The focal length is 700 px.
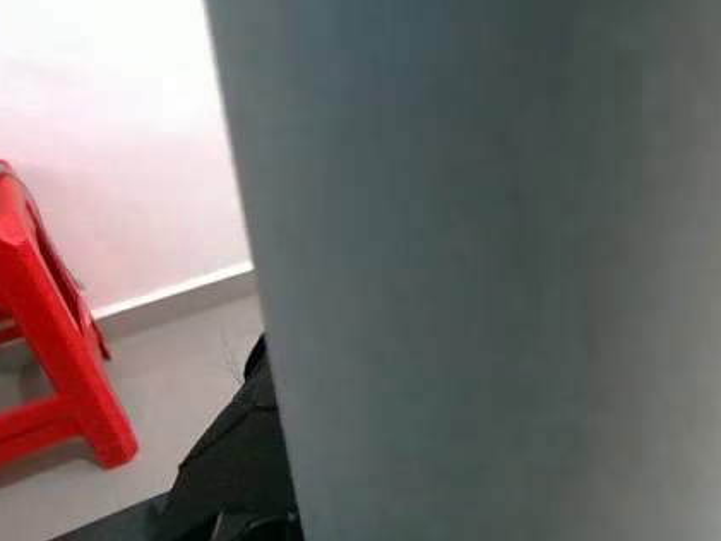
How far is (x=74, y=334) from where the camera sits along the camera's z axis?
1085 mm

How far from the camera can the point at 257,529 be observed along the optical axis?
0.06 metres

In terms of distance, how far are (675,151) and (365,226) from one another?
2.0cm

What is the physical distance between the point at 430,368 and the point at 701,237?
0.066 ft

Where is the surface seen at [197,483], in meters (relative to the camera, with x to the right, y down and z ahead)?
(-0.016, 0.021, 0.070)

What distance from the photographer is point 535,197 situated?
0.04 metres

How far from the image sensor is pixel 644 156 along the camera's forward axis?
0.04m

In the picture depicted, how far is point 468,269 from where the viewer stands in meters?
0.04

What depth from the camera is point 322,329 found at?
2.07 inches

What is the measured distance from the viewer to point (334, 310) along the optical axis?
51mm

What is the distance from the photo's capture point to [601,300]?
4.3 centimetres

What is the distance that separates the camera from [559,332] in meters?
0.04

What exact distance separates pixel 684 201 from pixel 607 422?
0.056ft

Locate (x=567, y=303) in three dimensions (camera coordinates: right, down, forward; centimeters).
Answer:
(1.3, 0.2, 4.4)

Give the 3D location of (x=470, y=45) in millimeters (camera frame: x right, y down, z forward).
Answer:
(6, -13, 38)

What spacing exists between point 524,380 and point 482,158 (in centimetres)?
1.6

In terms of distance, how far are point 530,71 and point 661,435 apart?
2.8 cm
